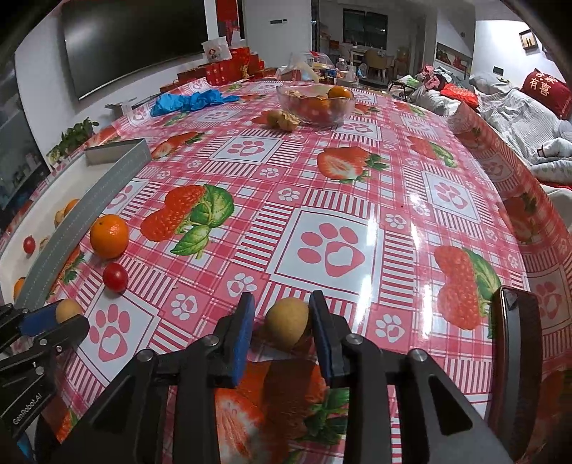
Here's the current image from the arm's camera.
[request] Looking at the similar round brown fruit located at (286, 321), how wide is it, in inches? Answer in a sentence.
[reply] Side to side, the width of the similar round brown fruit located at (286, 321) is about 1.0 in.
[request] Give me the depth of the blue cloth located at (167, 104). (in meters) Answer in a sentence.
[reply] The blue cloth located at (167, 104) is at a depth of 0.418 m.
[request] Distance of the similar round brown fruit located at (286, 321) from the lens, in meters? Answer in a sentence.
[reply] The distance between the lens and the similar round brown fruit located at (286, 321) is 0.103 m.
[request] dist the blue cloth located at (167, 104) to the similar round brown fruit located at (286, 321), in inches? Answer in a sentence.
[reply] Measured in 3D, the distance from the blue cloth located at (167, 104) to the similar round brown fruit located at (286, 321) is 22.8 in.
